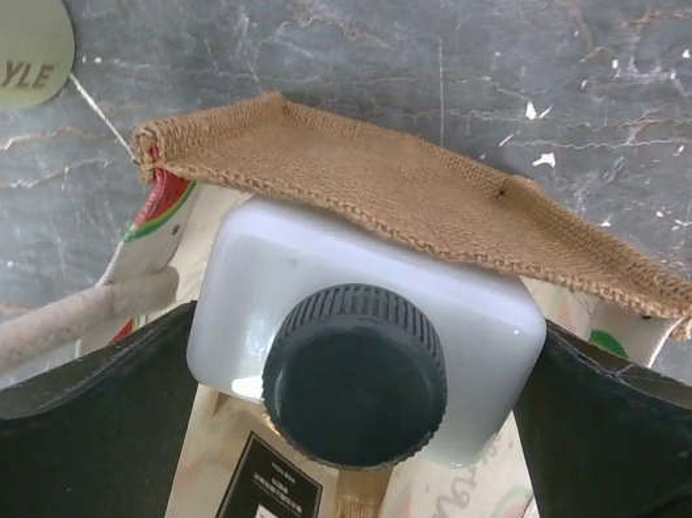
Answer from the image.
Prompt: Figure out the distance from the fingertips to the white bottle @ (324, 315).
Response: The white bottle @ (324, 315) lies roughly 6 centimeters from the fingertips.

